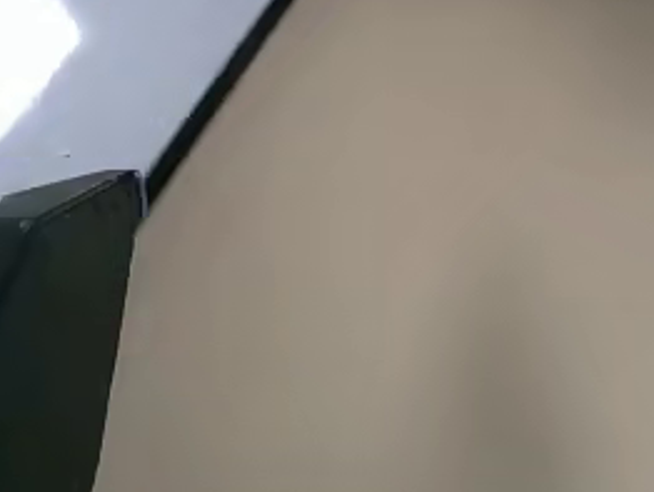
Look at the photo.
The estimated depth of the spot at (x=492, y=243) from the camera is 0.22 metres.
The estimated depth of the spot at (x=522, y=440) from the camera is 0.19 metres.
The estimated depth of the spot at (x=532, y=348) from the camera is 0.20 metres.
The estimated depth of the spot at (x=38, y=196) from the camera is 0.09 metres.
